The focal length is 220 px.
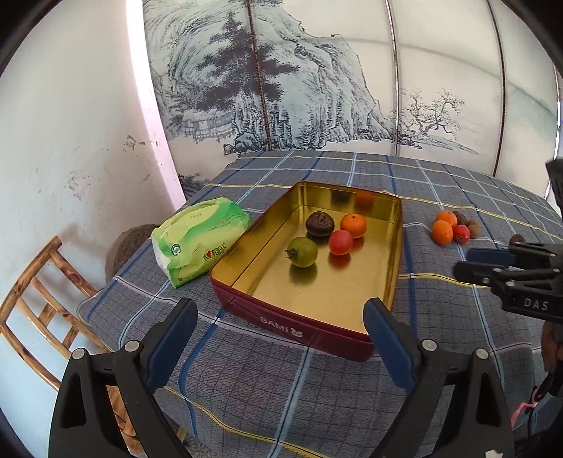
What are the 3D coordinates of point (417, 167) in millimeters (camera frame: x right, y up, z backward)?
(400, 209, -516)

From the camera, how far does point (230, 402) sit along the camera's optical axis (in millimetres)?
144

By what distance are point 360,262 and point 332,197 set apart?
131 millimetres

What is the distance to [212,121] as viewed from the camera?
2.483ft

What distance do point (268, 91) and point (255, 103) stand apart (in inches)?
2.70

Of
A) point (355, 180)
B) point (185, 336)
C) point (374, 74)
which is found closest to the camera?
point (185, 336)

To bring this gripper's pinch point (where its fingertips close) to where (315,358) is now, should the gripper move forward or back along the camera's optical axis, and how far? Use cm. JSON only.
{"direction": "forward", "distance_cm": 4.6}

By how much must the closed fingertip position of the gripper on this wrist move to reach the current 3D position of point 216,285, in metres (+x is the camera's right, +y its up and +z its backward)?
(-0.061, -0.010, -0.071)

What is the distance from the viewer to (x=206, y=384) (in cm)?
15.7

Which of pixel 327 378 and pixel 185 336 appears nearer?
pixel 185 336

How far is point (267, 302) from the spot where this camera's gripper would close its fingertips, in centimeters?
10.9

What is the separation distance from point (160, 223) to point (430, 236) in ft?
3.606

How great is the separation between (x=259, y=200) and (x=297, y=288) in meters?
0.230

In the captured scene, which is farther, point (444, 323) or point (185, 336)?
point (444, 323)

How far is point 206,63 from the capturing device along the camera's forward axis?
589mm

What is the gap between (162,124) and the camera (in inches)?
30.82

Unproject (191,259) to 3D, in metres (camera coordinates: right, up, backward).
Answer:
(-0.110, -0.025, -0.251)

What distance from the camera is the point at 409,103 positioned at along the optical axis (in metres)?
0.561

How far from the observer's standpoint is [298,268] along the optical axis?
0.267 meters

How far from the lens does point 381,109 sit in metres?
0.615

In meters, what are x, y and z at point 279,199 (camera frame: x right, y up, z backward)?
(0.000, 0.058, -0.313)

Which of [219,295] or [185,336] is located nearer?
[185,336]

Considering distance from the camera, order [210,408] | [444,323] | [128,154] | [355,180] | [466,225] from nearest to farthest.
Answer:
[210,408] → [444,323] → [466,225] → [355,180] → [128,154]

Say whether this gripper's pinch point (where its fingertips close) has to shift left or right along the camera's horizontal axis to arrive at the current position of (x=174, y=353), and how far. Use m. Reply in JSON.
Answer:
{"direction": "left", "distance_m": 0.043}

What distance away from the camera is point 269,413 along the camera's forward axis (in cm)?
13.7

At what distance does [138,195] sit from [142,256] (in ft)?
2.277

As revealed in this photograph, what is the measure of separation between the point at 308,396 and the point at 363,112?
32.01 inches
